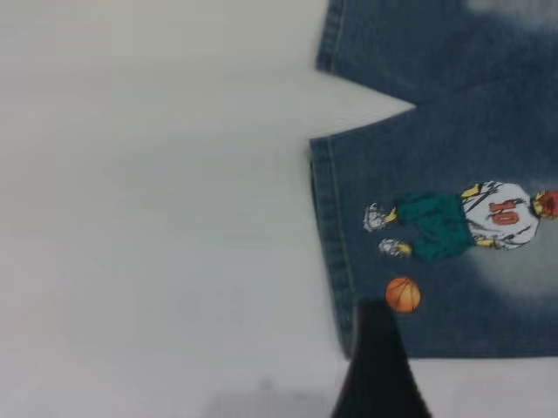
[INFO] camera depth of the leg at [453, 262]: 43.0 centimeters
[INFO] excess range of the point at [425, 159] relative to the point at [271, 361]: 6.5 centimeters
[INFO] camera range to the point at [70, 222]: 45.1 centimeters
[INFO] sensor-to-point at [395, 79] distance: 49.6 centimeters
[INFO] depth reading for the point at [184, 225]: 44.8 centimeters
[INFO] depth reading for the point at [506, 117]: 47.5 centimeters
